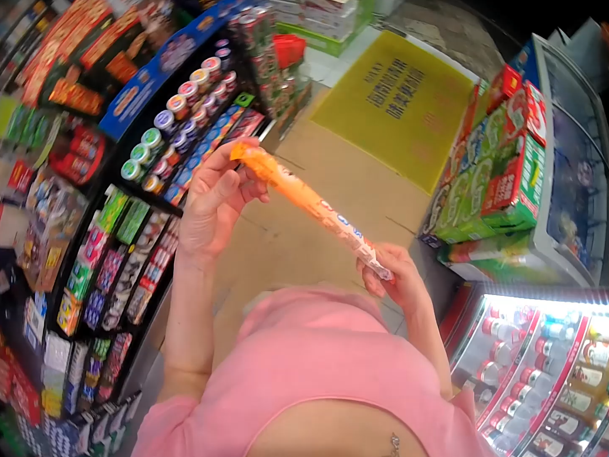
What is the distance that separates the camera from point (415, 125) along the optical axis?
141.2 cm

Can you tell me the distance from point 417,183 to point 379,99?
595 millimetres

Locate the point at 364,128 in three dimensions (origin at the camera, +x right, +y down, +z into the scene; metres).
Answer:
(0.348, -0.578, 1.392)

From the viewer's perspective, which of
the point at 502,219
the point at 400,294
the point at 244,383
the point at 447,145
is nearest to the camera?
the point at 244,383

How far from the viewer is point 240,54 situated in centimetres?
76.4

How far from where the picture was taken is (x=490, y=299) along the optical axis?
0.97 meters

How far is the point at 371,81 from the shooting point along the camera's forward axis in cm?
147.9

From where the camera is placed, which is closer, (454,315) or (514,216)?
(514,216)

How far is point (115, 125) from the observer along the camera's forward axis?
19.88 inches

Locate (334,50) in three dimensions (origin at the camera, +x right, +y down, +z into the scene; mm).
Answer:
(214, -1201, 1430)

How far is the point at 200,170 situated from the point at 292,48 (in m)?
1.00

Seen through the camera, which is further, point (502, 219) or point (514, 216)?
point (502, 219)

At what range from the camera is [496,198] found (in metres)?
0.69

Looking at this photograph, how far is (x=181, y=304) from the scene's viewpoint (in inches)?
11.11

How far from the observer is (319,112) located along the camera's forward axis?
1414mm

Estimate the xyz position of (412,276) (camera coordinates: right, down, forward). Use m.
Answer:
(0.154, 0.067, 0.340)

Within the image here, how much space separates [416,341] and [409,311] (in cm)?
5.6

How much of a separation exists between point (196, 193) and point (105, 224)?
24.69 inches

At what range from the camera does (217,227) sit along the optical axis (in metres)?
0.27

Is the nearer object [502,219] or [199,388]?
[199,388]

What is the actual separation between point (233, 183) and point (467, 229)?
95.5cm

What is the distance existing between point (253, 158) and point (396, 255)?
239 mm

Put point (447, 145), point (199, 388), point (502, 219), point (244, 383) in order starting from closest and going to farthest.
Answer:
point (244, 383)
point (199, 388)
point (502, 219)
point (447, 145)
